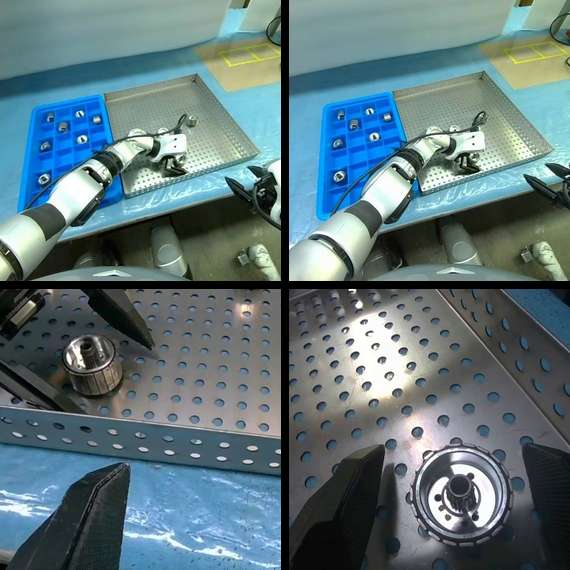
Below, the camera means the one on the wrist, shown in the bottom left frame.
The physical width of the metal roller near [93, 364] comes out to 3.4 cm.
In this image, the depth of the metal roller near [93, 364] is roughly 20.5 cm.
